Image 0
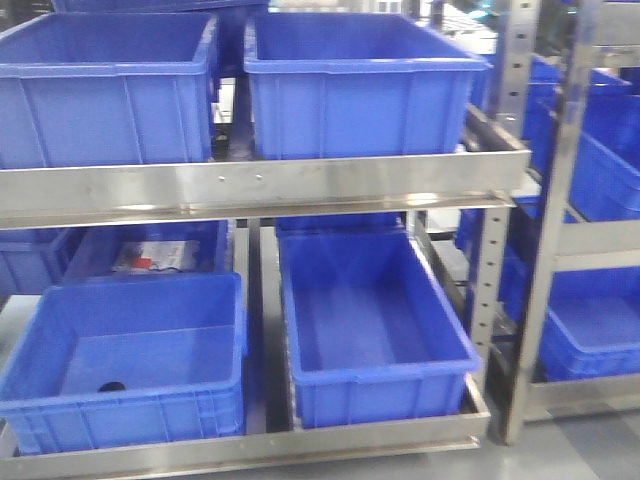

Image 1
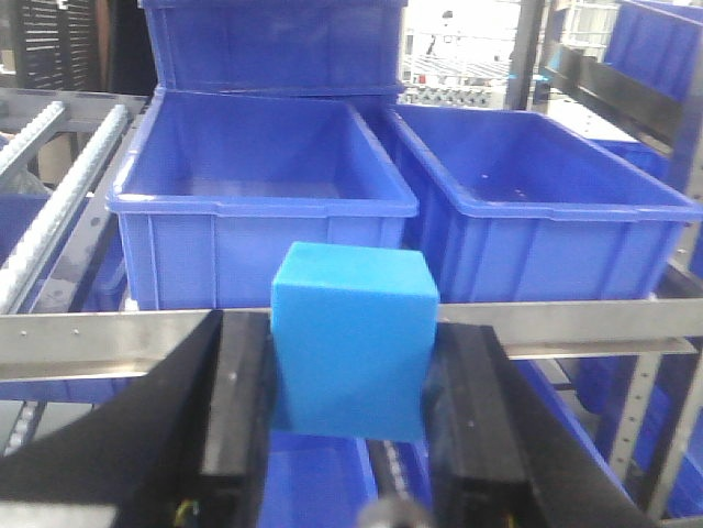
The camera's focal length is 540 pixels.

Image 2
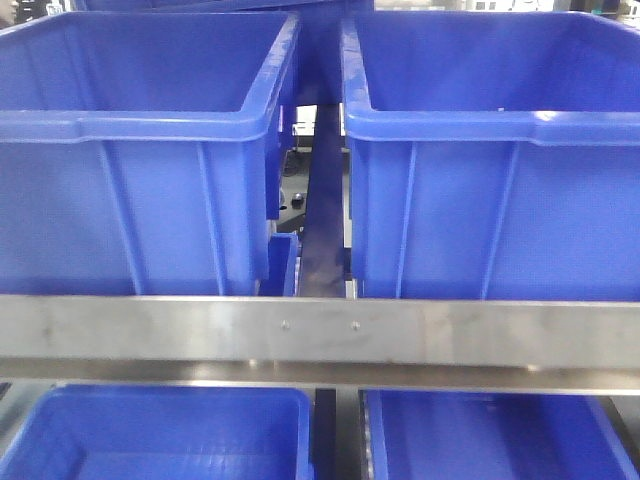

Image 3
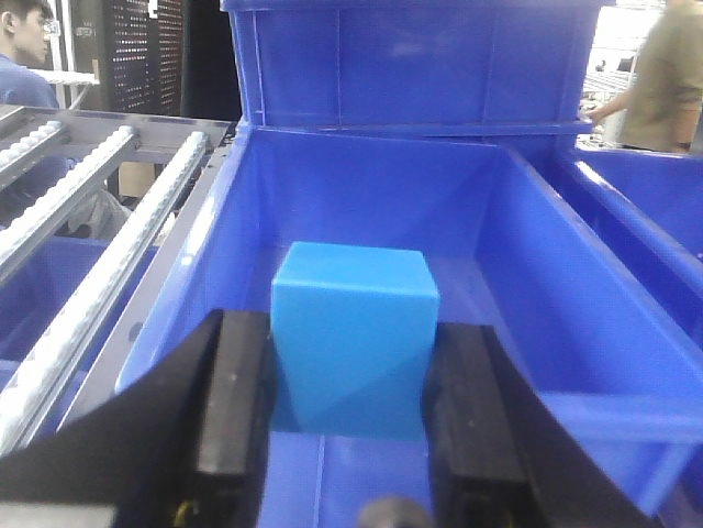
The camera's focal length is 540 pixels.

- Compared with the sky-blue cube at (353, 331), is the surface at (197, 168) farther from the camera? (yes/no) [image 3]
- Yes.
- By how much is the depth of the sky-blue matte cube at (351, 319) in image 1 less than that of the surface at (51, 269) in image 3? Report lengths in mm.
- 998 mm.
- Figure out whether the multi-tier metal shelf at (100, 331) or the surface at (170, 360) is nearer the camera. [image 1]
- The surface at (170, 360).
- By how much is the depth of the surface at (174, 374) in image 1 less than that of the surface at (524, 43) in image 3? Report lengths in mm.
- 581 mm.
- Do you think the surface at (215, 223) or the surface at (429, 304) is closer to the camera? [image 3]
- The surface at (429, 304).
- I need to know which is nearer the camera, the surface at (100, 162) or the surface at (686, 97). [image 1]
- The surface at (686, 97).
